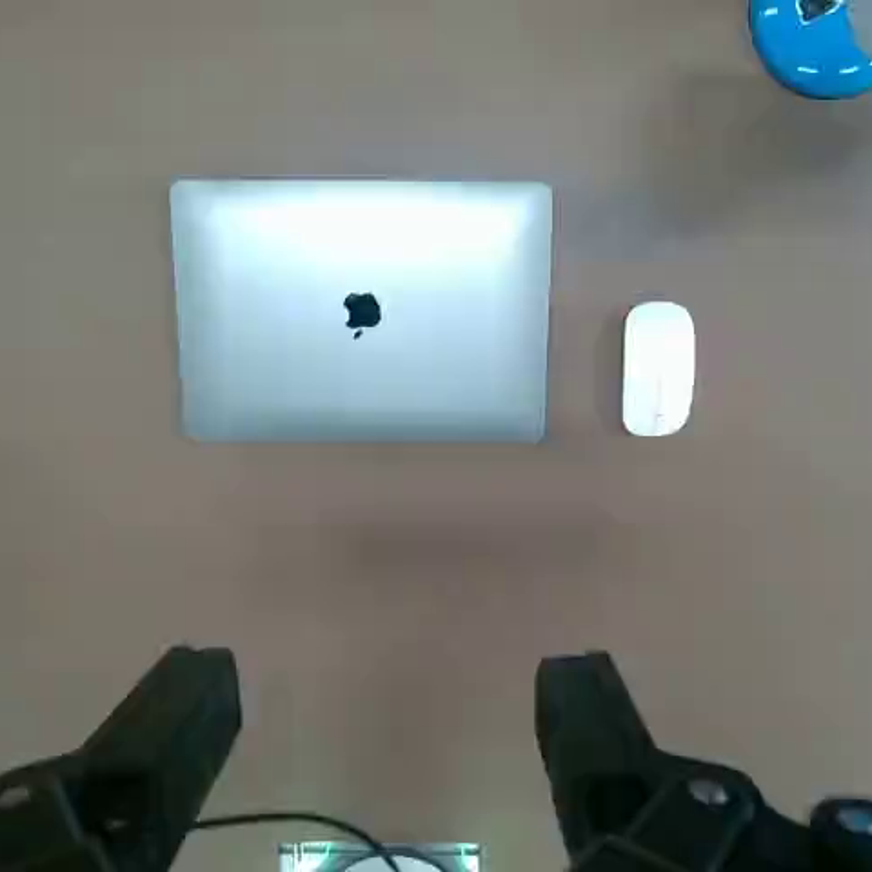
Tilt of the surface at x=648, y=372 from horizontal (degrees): 2°
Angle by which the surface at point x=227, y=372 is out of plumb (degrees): 87°
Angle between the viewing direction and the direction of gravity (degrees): 12°
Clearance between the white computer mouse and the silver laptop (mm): 61 mm
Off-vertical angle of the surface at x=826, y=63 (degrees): 84°
